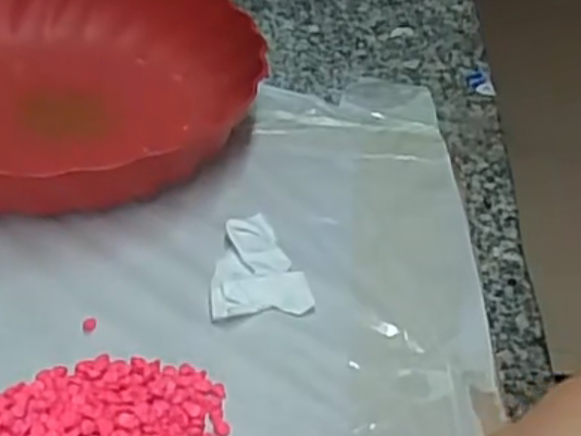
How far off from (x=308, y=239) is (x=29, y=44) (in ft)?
0.88

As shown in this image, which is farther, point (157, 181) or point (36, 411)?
point (157, 181)

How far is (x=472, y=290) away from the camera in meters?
0.44

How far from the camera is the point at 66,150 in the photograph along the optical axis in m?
0.52

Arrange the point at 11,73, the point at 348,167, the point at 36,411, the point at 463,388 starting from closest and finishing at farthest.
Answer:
the point at 36,411 → the point at 463,388 → the point at 348,167 → the point at 11,73

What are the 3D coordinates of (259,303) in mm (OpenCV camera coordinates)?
(-15, 42, 417)

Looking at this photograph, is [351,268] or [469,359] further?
[351,268]

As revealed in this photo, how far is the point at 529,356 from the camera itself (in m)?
0.42

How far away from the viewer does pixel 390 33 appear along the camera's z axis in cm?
68.7

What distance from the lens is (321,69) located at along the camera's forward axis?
63.3 cm

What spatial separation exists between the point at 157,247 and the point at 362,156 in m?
0.15

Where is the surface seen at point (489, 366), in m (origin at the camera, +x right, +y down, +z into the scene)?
(0.095, 0.071, 0.402)

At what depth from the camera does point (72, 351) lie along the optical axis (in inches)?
15.44

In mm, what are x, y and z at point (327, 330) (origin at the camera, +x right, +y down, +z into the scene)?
(18, 54, 410)

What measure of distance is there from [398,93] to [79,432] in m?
0.35

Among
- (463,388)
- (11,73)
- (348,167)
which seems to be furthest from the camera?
(11,73)

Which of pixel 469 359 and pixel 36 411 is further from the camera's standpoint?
pixel 469 359

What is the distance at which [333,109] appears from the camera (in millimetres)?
579

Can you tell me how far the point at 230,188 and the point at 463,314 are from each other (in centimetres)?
15.3

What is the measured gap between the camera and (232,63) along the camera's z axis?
565mm

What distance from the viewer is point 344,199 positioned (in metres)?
0.50

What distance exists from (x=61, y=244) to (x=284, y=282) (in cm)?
11.8

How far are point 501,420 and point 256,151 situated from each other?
22.8cm
